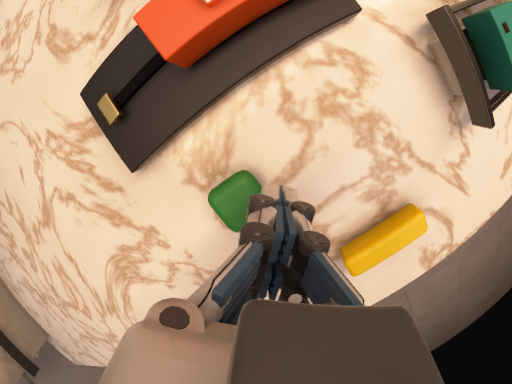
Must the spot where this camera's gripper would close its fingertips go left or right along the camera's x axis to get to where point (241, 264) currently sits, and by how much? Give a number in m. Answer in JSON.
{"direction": "left", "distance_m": 0.017}

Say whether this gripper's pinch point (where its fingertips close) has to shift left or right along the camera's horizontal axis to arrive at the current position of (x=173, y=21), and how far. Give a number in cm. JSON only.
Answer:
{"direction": "left", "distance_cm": 6.5}

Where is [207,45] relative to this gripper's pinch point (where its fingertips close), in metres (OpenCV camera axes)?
(-0.048, -0.130, -0.011)

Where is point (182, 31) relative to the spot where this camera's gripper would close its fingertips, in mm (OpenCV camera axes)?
(-59, -124, -37)

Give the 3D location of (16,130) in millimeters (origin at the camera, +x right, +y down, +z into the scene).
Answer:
(-384, -99, 198)

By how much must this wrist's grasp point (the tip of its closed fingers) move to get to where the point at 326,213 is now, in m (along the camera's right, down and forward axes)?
(0.058, -0.002, 0.068)

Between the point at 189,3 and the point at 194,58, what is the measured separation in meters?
0.046

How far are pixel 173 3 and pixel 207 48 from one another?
46 millimetres

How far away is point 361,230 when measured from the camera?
0.722ft

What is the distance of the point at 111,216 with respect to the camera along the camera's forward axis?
9.23 inches

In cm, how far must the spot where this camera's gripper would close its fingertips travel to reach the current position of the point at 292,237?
4.9

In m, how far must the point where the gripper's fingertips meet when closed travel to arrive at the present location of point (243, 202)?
0.052

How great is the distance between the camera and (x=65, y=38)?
154 mm

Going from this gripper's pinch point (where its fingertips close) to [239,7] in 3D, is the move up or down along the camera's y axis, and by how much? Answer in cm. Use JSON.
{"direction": "up", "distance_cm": 13.9}

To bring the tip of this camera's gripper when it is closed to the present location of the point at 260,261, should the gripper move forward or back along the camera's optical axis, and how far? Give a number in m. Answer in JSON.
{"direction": "back", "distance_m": 0.059}

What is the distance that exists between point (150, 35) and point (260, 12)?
0.266ft

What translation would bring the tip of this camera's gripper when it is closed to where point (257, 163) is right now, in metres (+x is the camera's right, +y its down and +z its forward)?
(-0.011, -0.049, 0.054)

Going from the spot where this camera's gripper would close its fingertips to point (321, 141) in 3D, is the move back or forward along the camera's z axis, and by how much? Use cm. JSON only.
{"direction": "forward", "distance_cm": 4.3}

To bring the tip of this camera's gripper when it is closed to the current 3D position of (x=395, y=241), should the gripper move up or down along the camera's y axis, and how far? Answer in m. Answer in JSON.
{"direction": "down", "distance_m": 0.026}

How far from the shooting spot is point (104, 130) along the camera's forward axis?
0.178 meters
